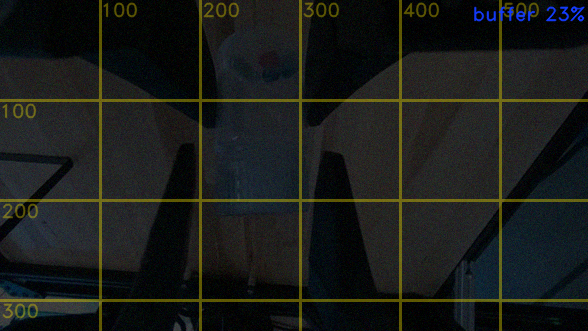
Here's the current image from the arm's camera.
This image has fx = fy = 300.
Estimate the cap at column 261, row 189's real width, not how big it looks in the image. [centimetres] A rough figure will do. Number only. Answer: 2
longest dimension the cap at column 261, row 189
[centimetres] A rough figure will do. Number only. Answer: 3
